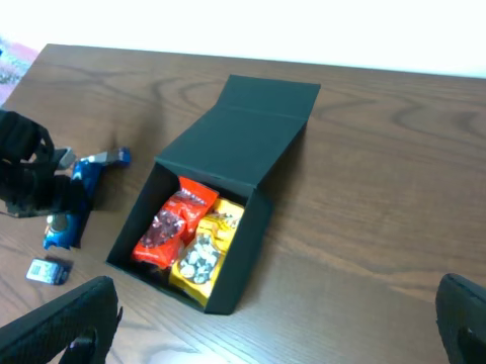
(1) How long is the small packet near (168, 236), as best you can tell?
Solution: about 14 centimetres
(2) For this image, determine the depth of the small packet near (168, 236).
Solution: about 50 centimetres
